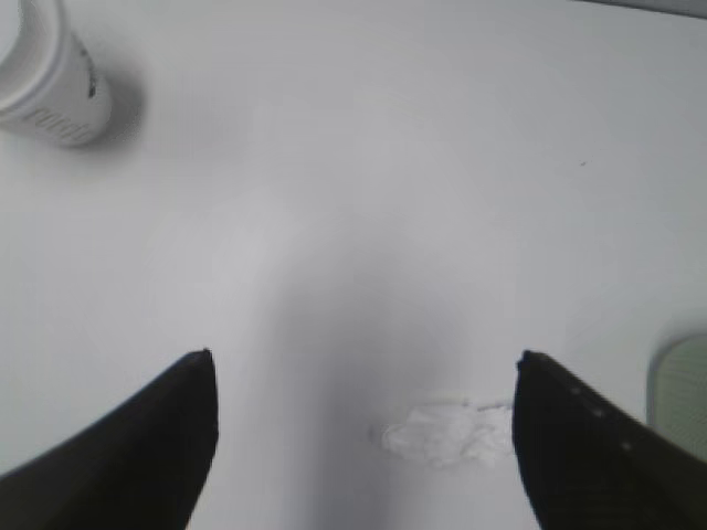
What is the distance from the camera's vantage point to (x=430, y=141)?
14.63 inches

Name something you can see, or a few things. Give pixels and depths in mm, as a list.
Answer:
- white cup [44, 72]: 253 mm

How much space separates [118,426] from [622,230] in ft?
1.219

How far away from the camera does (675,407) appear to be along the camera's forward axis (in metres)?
0.329

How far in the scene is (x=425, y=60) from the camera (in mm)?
374

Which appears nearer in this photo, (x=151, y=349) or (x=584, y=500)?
(x=584, y=500)

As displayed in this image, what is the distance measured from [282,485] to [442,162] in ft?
0.778

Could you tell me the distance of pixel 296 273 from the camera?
0.358 metres

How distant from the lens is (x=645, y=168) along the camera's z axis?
38.5 cm

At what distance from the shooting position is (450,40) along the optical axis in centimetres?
37.7

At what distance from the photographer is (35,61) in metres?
0.244

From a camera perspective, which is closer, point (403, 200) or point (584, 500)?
point (584, 500)

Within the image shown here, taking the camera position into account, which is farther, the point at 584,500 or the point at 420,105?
the point at 420,105

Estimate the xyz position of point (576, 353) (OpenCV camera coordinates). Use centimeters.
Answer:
(15.0, 7.1, 37.2)

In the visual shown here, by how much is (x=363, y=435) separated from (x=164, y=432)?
0.924ft

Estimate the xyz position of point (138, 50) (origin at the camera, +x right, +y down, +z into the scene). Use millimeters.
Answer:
(-142, -130, 357)

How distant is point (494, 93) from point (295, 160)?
14.6 cm

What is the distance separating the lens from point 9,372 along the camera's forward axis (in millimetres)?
339
